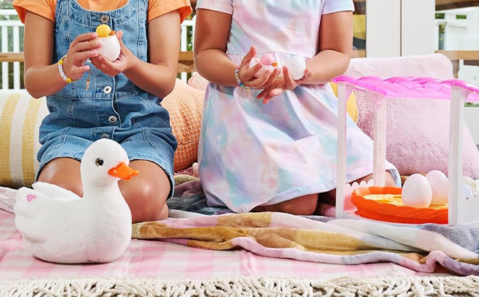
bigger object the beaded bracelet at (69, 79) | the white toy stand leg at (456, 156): The white toy stand leg.
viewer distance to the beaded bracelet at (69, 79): 2.01 metres.
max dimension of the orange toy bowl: 0.19 metres.
